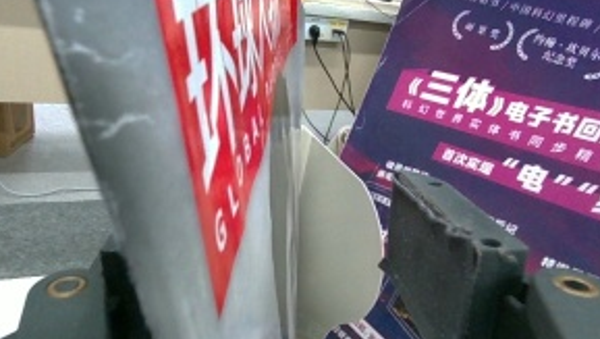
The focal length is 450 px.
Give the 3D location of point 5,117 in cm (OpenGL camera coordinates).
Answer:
(-107.2, 18.9, -153.4)

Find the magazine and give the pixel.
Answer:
(219,132)

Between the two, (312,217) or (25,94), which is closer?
(312,217)

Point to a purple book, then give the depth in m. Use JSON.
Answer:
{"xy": [544, 132], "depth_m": 0.210}

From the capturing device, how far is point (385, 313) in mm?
263

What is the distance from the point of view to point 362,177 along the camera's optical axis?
0.899 ft

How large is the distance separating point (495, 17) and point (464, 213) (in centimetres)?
16.8

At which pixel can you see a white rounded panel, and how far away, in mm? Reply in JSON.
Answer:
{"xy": [335, 236], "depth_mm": 242}

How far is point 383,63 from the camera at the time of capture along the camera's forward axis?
0.855ft

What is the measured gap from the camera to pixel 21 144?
1688 millimetres

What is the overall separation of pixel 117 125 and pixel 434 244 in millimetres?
69

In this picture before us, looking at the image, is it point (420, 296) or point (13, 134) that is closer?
point (420, 296)

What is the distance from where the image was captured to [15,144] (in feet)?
5.38

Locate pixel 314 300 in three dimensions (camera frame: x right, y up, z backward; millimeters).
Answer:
(8, -77, -265)

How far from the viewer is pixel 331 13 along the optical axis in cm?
155.7

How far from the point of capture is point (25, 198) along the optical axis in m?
1.42

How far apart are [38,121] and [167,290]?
218.0cm

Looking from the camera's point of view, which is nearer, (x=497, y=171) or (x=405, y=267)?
(x=405, y=267)

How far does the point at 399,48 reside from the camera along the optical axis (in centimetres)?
25.5

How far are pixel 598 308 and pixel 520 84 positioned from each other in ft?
0.57
